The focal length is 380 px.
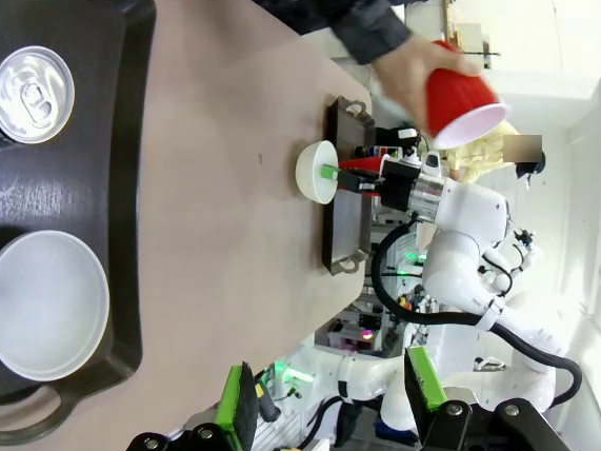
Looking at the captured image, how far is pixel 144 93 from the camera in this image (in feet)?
1.079

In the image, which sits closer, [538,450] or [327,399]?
[538,450]

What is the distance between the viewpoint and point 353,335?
105.86 inches

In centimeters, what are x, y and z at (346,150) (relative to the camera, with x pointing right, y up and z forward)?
(10.8, 17.7, 88.1)

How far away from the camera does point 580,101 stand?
3.188m

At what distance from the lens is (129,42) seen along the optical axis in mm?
322

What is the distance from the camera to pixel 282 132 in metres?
0.626

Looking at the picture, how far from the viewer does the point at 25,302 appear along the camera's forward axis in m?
0.258

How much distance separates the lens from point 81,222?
0.308 m

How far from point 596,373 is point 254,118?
375.0 cm

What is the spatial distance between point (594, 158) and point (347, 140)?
374.8cm

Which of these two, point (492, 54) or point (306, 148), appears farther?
point (492, 54)

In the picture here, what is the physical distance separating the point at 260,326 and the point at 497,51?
4.481 m

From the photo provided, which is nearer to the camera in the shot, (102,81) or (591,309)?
(102,81)

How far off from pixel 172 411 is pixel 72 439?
0.502 feet

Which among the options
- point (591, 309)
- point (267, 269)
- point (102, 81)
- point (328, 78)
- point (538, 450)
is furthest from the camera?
point (591, 309)

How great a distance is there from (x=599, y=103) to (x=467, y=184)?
12.729 feet

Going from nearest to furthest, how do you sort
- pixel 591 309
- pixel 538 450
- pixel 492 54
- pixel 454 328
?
pixel 538 450 < pixel 454 328 < pixel 591 309 < pixel 492 54

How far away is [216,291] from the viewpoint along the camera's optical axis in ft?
1.653

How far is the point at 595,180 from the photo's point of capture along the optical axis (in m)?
3.110

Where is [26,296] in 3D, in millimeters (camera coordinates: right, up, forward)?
(-230, -59, 259)

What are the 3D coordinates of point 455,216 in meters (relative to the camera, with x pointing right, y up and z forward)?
(0.260, 0.015, 0.608)

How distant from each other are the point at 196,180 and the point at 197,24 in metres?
0.195
